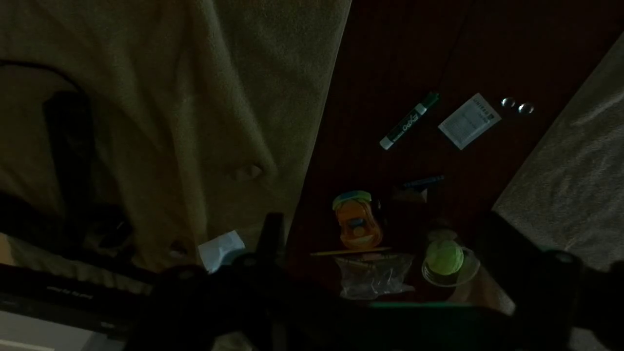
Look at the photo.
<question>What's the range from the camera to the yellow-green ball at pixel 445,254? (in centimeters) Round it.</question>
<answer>61</answer>
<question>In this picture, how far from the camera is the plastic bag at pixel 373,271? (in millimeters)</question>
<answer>740</answer>
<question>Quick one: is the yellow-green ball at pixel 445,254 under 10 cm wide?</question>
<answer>Yes.</answer>
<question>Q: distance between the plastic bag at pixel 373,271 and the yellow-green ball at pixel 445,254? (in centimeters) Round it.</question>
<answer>17</answer>
